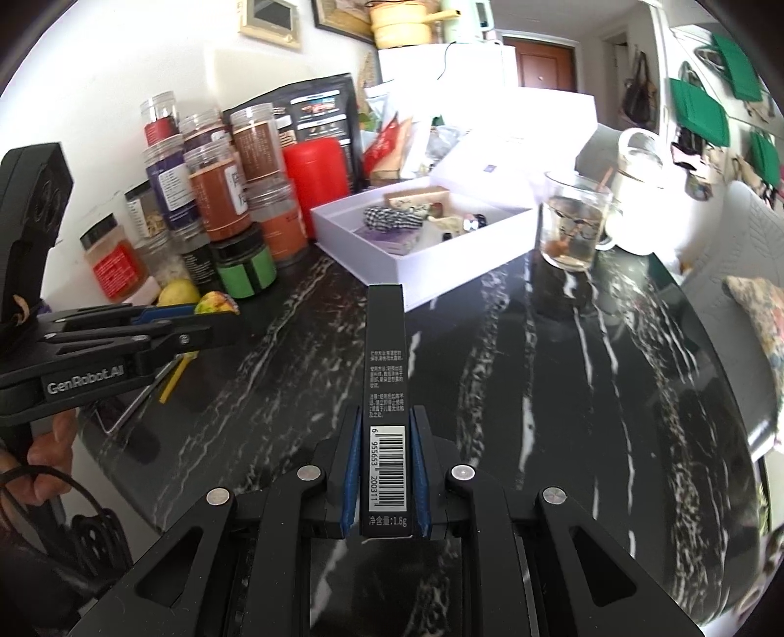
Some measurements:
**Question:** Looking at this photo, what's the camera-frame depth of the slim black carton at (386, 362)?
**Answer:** Roughly 12.5 cm.

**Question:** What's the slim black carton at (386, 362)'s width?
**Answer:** About 1.7 cm.

